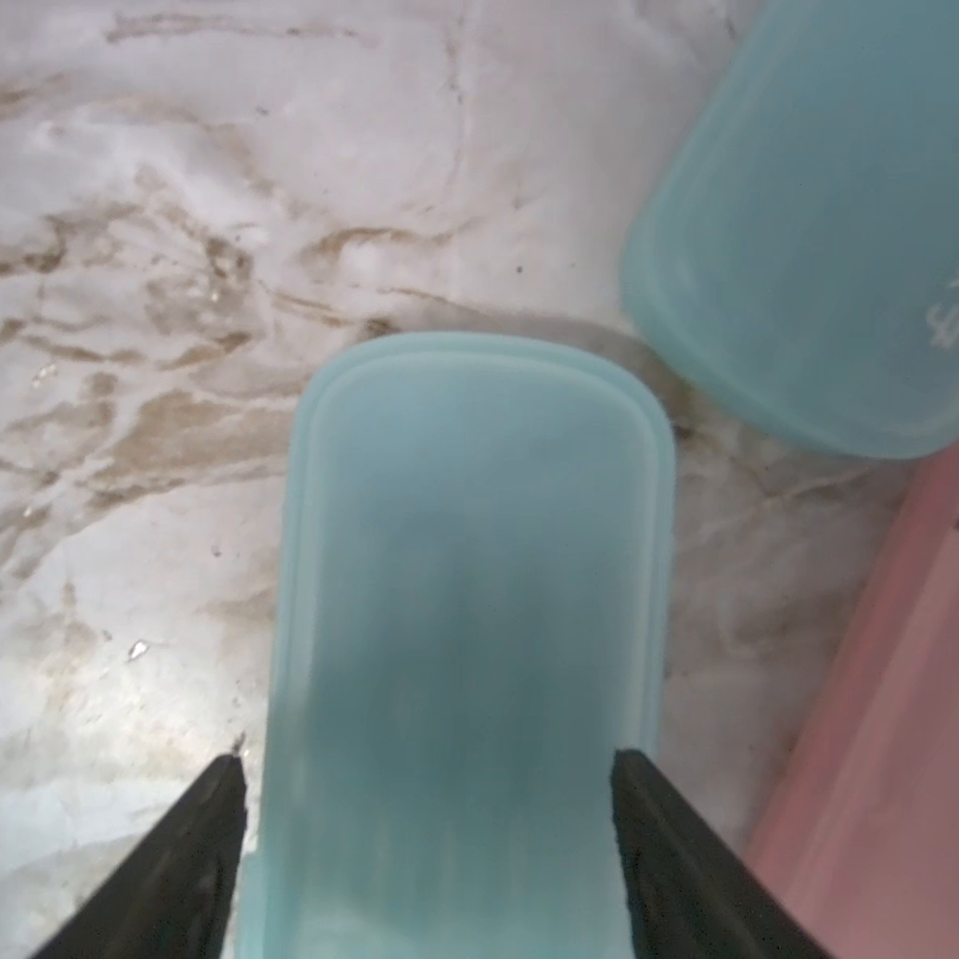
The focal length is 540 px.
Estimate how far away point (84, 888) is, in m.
0.116
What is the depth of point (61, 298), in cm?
11.6
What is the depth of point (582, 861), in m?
0.114
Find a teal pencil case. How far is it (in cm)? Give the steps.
Pixel: (470, 514)
Edge pixels: (276, 636), (662, 679)
Span in pixels = √((662 - 276)² + (679 - 636)²) = 388 px
True span ≈ 8.4 cm
Depth = focal length × true span / span in pixels = 540 × 8.4 / 388 = 11.7 cm
